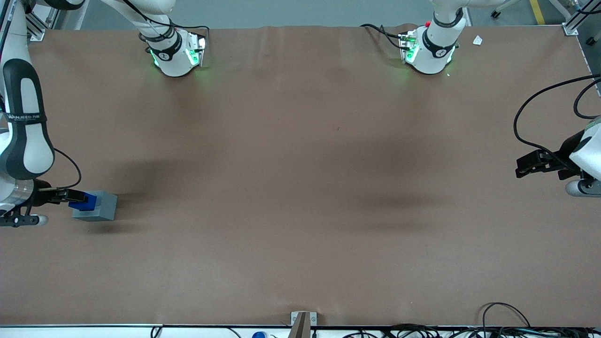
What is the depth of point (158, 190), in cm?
112.8
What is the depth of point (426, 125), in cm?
119.5
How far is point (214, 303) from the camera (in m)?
0.987
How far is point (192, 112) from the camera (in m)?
1.239
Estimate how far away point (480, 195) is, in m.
1.094
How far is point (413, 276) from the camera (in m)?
1.000
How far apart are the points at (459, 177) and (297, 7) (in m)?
2.002
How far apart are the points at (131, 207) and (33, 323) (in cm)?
44.0
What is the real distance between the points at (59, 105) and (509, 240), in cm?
176.5
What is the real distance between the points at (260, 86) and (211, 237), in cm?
62.8
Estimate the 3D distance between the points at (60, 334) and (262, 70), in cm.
114.7
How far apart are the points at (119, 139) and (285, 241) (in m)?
0.758
